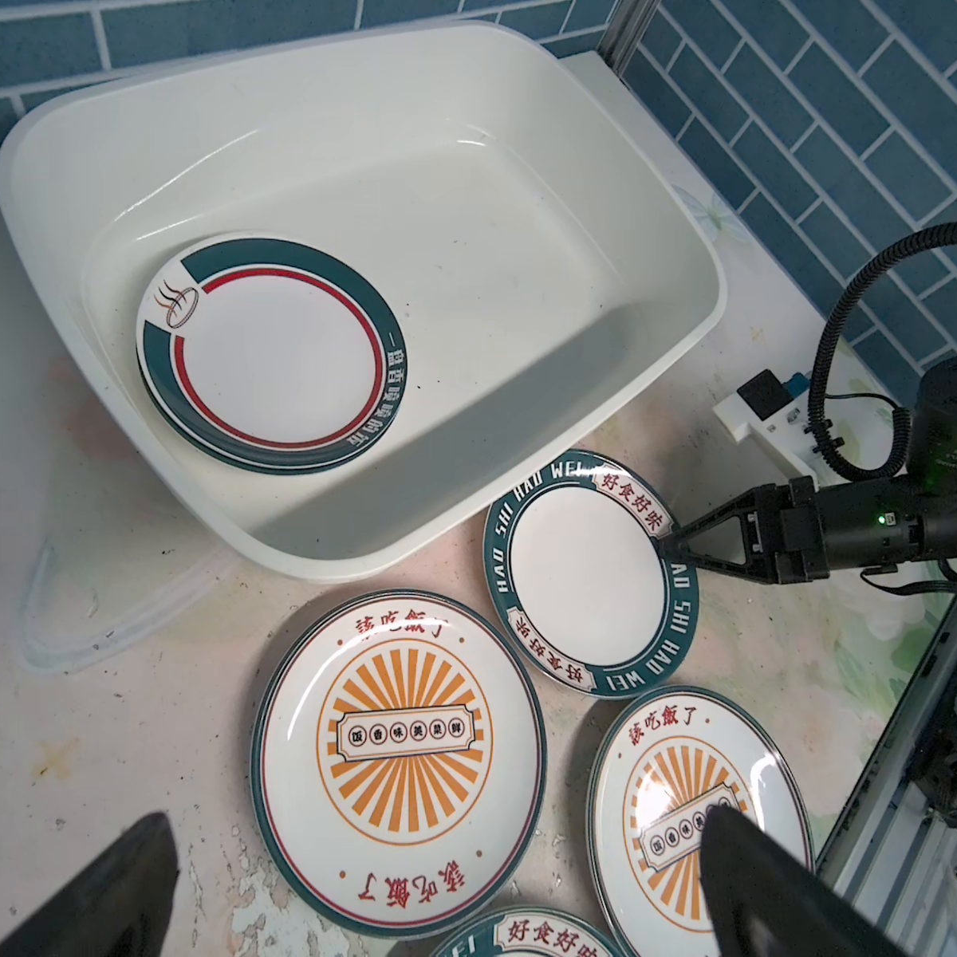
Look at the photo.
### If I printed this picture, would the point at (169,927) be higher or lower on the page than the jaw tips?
Lower.

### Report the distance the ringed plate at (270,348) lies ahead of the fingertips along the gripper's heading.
Approx. 0.316 meters.

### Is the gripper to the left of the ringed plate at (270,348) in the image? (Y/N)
N.

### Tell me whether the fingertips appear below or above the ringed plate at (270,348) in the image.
Below.

